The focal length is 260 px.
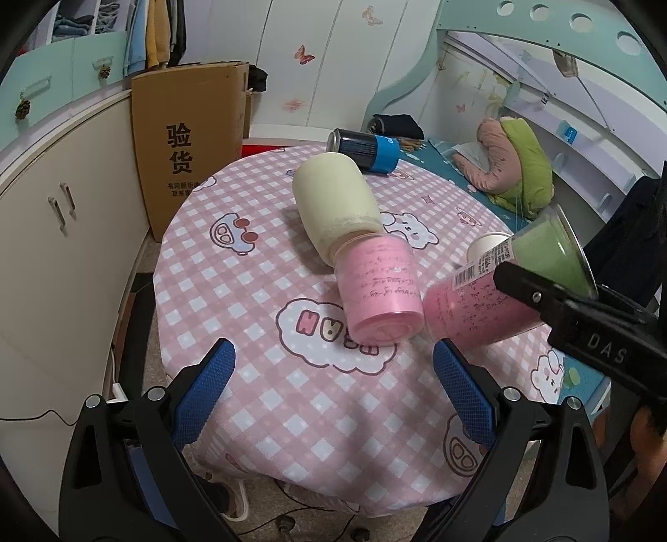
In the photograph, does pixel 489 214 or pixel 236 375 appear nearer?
pixel 236 375

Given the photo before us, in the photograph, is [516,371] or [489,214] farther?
[489,214]

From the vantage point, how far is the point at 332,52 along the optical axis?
114.5 centimetres

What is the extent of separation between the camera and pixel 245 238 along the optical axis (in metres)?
0.249

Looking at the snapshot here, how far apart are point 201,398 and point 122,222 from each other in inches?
41.83

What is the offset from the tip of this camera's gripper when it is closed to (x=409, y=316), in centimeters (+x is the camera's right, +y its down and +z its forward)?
(5.1, -0.2, 3.4)

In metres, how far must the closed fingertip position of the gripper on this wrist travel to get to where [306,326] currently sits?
0.070

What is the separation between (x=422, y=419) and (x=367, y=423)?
1.73 inches

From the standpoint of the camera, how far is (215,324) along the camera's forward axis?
0.585 feet

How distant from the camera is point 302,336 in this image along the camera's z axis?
0.623ft

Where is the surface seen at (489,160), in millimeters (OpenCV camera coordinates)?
(970, -673, 1284)

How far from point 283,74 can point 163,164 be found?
0.933m

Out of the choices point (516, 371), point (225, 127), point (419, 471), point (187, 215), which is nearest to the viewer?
point (419, 471)

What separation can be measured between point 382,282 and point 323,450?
0.122 metres

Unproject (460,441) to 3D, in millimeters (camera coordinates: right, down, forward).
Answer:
(99, 135, 148)

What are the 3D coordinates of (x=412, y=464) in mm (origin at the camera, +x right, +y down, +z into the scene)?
(55, 136, 133)

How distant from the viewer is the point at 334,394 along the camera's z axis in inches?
6.44

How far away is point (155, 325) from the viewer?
820mm

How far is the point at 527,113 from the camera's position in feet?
4.246

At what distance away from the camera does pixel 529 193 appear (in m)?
1.156

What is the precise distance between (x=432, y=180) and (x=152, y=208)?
1.146 meters

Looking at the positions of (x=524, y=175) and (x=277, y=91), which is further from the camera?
(x=277, y=91)

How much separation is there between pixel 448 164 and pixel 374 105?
0.638 m

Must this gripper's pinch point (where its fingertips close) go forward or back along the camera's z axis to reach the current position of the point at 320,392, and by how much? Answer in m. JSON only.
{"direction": "forward", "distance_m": 0.032}

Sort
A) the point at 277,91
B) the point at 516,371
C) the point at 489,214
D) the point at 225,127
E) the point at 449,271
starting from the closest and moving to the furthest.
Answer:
1. the point at 516,371
2. the point at 449,271
3. the point at 489,214
4. the point at 225,127
5. the point at 277,91

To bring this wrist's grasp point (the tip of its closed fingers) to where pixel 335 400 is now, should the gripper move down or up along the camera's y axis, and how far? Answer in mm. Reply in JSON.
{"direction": "down", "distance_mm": 57}

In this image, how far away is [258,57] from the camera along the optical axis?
1.077 meters
